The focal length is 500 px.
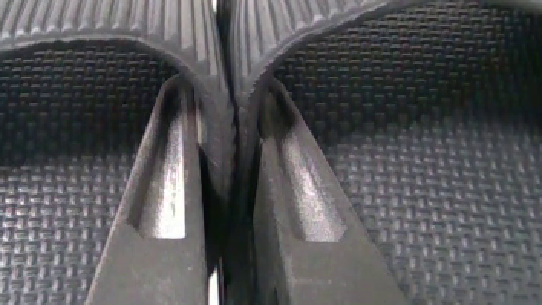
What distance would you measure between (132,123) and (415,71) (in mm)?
76

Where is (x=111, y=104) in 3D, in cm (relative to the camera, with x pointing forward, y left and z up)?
(12.2, 4.1, 1.2)

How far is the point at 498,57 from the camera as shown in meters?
0.141

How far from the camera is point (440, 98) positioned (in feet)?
0.455

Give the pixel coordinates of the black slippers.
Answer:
(51, 6)

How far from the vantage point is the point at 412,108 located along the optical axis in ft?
0.445

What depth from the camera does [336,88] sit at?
12.9cm

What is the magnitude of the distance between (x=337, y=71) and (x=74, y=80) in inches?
2.61

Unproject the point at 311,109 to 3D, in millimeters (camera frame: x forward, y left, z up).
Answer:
(124, -9, 11)

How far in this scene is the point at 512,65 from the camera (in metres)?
0.140

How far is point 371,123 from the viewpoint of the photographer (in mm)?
128

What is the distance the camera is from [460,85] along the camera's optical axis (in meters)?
0.140

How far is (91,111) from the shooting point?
0.394 ft
